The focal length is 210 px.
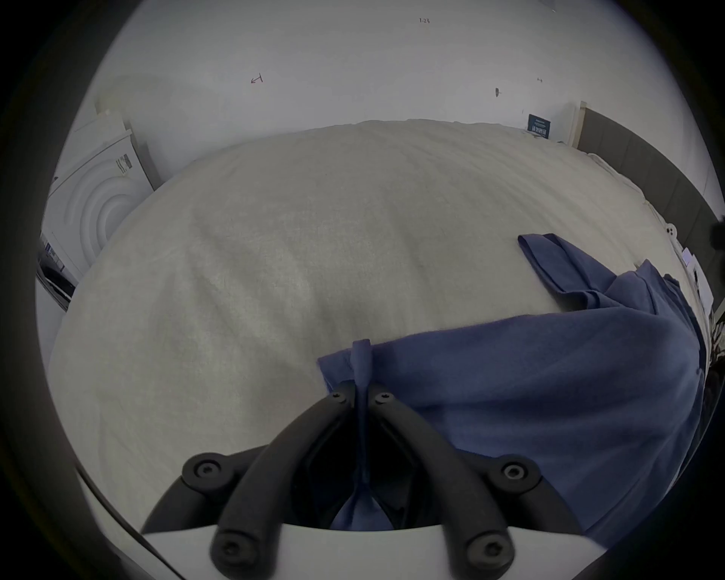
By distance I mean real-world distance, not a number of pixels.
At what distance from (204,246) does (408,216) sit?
0.677 ft

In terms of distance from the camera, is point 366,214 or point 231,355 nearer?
point 231,355

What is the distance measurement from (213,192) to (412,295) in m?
0.362

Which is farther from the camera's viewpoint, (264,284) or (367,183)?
(367,183)

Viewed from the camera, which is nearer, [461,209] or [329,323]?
[329,323]

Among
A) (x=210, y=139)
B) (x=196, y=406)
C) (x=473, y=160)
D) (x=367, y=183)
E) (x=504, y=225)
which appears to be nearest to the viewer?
(x=196, y=406)

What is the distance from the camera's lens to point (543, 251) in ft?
0.451

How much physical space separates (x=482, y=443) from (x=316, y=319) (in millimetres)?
116

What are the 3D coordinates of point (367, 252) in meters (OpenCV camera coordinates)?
(0.003, -0.028, 0.154)

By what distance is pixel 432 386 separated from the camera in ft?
0.326

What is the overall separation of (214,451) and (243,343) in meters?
0.068

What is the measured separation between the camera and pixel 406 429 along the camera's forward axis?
0.216ft

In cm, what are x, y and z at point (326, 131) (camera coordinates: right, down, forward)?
(-10.6, -45.3, 49.7)

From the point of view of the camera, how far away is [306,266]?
0.490 ft

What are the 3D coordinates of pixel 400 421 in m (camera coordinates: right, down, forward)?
(0.014, 0.049, 0.070)

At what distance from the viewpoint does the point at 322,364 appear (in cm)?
10.5

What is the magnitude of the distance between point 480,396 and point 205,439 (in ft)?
0.506

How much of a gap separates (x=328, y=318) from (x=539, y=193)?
0.324 meters

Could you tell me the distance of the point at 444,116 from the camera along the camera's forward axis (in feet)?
2.153

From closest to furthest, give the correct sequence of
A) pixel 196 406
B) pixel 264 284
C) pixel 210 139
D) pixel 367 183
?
1. pixel 196 406
2. pixel 264 284
3. pixel 367 183
4. pixel 210 139

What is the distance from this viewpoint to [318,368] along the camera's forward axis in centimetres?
10.5

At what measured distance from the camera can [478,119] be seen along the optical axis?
65.5 centimetres

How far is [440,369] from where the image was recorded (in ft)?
0.333
